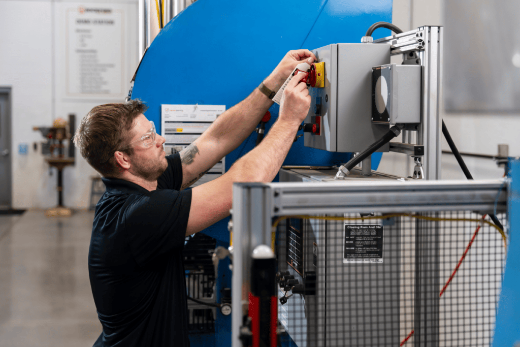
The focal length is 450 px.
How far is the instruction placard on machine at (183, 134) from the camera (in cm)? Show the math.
Endpoints: (193, 104), (193, 186)
Physical size ≈ 32.4 cm
Apparent size = 186 − 104 = 82 px
Depth = focal length × physical size ÷ apparent size = 450 × 32.4 ÷ 82 = 177.8 cm
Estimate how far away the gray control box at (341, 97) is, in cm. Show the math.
Endpoints: (347, 43), (347, 152)
Physical size ≈ 34.4 cm
Apparent size = 152 − 43 = 109 px
Depth = focal length × physical size ÷ apparent size = 450 × 34.4 ÷ 109 = 142.0 cm
